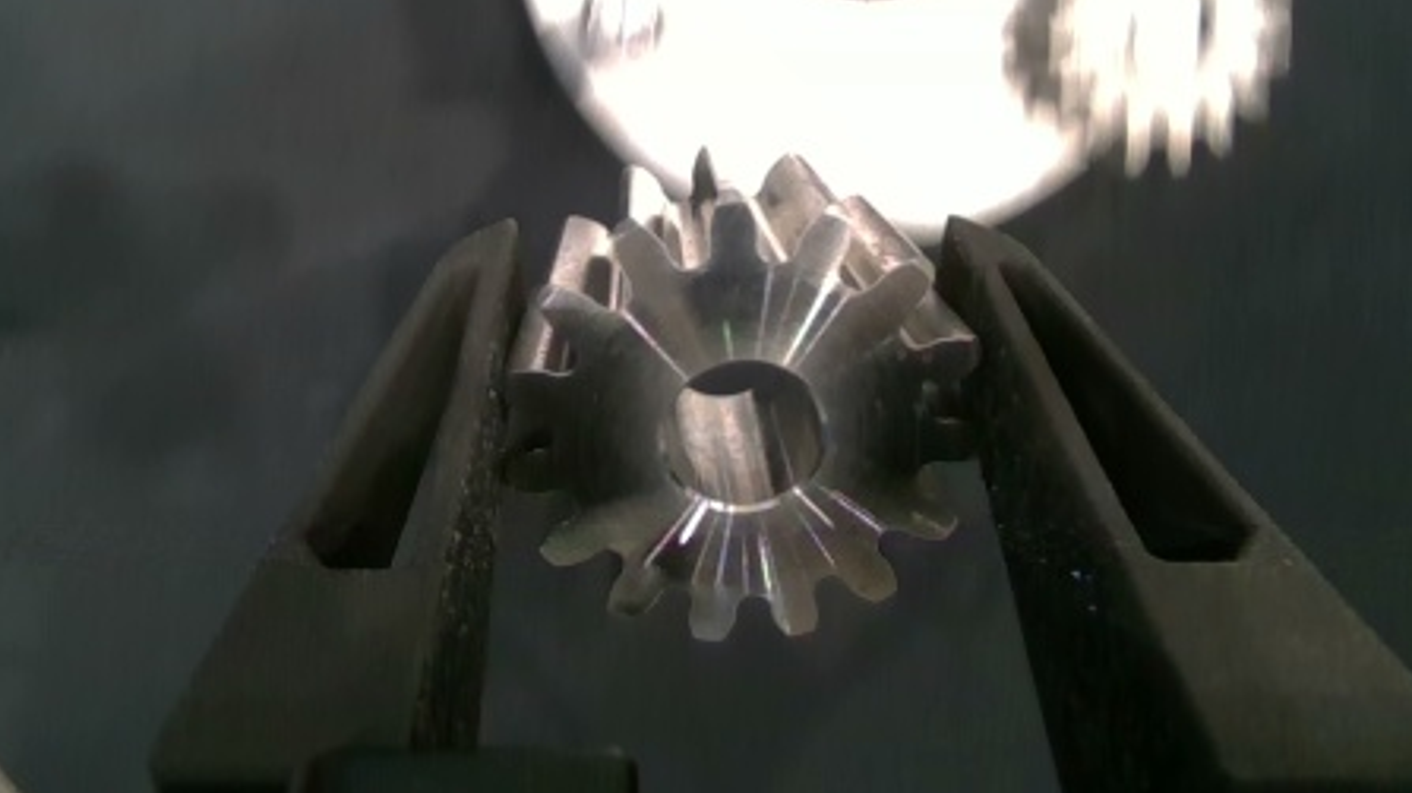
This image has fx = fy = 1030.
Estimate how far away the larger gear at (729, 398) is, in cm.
10.3
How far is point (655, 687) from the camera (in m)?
0.243
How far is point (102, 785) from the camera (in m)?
0.253
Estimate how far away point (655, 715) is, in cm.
24.5
